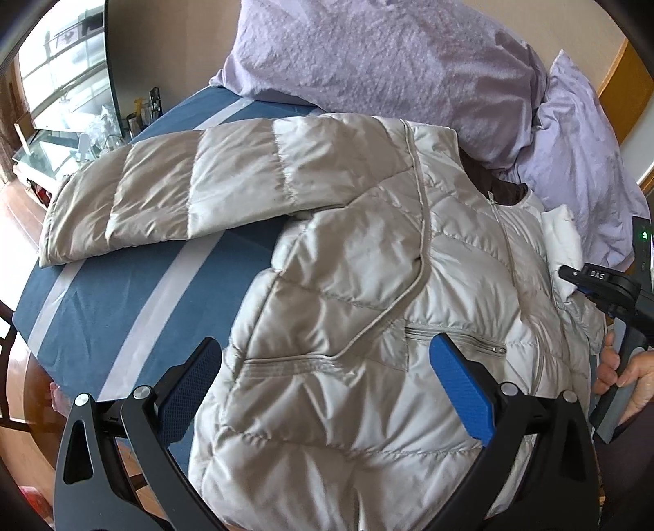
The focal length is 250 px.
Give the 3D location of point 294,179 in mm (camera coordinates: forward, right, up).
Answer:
(202, -26, 74)

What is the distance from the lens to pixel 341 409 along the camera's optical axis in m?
0.137

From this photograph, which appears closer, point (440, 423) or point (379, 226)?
point (440, 423)

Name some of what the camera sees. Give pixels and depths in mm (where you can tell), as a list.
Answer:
- zipped pocket (454, 339)
- cream quilted jacket (368, 326): 166 mm
- lilac duvet (388, 61): 267 mm
- bed (122, 319): 161 mm

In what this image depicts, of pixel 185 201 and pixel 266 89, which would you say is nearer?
pixel 185 201

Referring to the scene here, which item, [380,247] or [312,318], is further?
[380,247]

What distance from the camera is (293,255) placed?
0.175 metres

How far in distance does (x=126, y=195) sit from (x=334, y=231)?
20.8 centimetres

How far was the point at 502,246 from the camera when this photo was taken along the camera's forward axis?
24.8 cm

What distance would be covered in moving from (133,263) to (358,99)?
0.374 metres

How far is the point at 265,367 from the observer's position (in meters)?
0.137

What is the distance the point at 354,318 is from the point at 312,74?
1.183 ft

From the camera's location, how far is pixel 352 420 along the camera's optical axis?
0.447 ft

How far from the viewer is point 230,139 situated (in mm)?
232

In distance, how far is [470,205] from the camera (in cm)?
29.0

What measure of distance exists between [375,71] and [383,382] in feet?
1.284

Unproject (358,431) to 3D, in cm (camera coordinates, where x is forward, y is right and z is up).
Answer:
(13.6, 2.1, -10.5)

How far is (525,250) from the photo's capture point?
0.276 m
